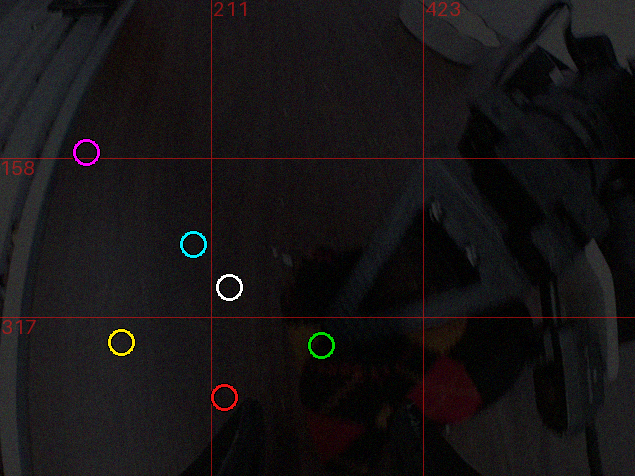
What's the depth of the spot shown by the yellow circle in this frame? 11.9 centimeters
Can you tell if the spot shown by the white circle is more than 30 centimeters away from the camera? nope
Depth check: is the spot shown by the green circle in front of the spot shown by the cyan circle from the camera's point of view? yep
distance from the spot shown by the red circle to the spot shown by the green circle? 4.7 centimeters
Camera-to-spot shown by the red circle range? 12.5 centimeters
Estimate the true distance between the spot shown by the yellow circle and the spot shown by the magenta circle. 10.6 centimeters
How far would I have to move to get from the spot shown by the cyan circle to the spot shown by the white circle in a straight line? 2.7 centimeters
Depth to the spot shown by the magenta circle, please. 15.0 centimeters
